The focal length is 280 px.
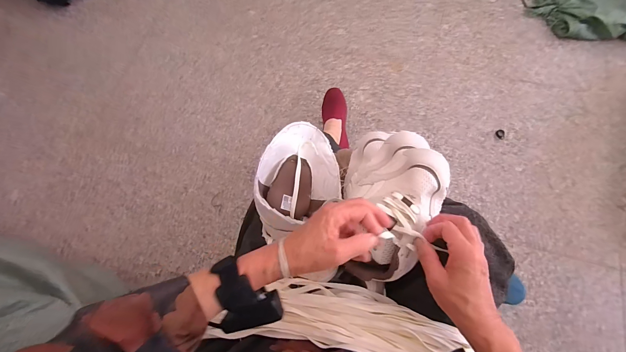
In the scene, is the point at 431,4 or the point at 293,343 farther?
the point at 431,4

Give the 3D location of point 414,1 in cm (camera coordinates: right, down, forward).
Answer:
(40.3, -69.2, 110.4)

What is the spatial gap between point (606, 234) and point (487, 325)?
894 mm

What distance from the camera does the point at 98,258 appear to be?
84.8 cm

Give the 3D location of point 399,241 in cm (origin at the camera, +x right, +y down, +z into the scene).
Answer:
(11.7, 8.9, 37.8)

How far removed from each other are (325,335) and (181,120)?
868 millimetres

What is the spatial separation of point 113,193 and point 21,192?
0.273 meters

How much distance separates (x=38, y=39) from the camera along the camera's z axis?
1.030 meters

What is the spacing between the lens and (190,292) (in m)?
0.276

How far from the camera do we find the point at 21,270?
1.386 feet

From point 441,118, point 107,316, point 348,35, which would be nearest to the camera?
point 107,316

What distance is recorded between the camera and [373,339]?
36.8 cm

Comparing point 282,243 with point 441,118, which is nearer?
point 282,243

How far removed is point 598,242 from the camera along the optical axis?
32.36 inches

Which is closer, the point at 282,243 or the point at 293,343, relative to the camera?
the point at 282,243

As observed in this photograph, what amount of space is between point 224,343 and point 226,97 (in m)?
0.822

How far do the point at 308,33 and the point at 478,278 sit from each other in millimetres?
1061

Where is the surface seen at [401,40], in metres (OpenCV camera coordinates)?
(0.345, -0.529, 1.085)

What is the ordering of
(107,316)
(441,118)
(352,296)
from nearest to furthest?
(107,316)
(352,296)
(441,118)

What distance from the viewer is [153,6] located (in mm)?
1147

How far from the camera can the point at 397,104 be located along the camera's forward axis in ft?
3.213

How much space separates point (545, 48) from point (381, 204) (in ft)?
3.677

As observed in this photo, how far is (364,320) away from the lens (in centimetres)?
38.4
